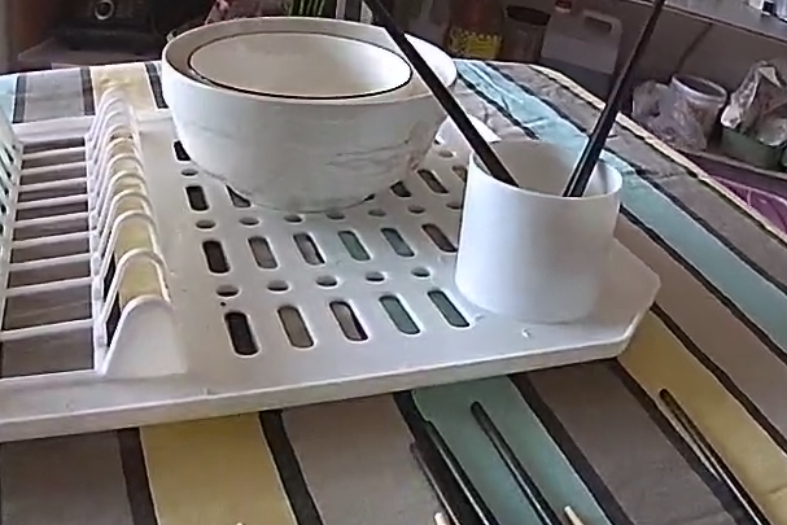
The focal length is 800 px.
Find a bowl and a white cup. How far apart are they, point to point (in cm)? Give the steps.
Bowl: pixel (288, 113), depth: about 34.3 cm
White cup: pixel (533, 253), depth: about 32.9 cm
Gap in the image plane: about 12.5 cm
Depth gap = 34.3 - 32.9 = 1.4 cm
Total distance = sqrt(gap in the image plane^2 + depth gap^2) = sqrt(12.5^2 + 1.4^2) = 12.6 cm
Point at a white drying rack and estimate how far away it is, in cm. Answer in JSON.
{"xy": [36, 276], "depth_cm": 33.8}
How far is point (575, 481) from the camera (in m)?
0.288
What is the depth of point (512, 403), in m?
0.319
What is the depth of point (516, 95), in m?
0.650
